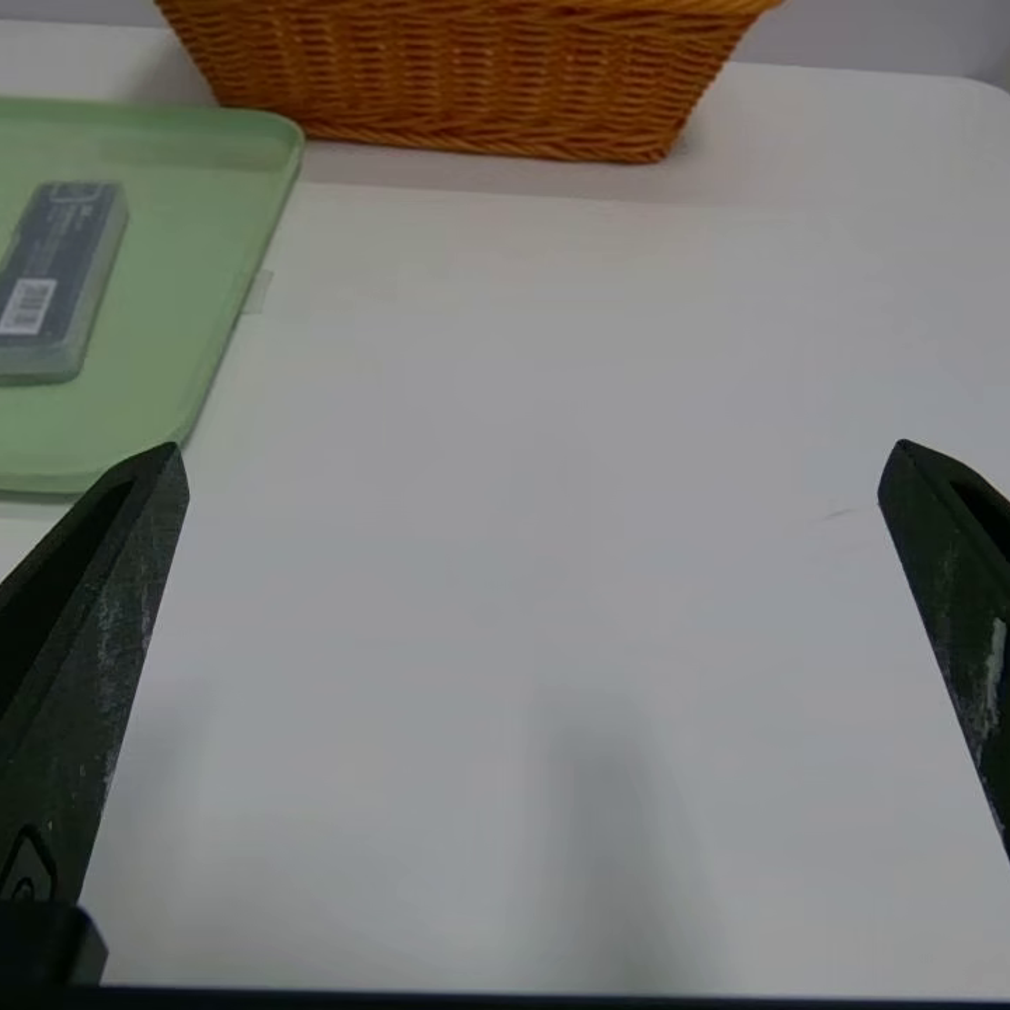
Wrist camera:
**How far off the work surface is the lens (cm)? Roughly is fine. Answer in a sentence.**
It's 19 cm up.

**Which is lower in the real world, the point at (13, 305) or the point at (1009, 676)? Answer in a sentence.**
The point at (13, 305) is lower.

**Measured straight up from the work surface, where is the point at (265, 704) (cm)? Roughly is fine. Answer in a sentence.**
Its height is 0 cm.

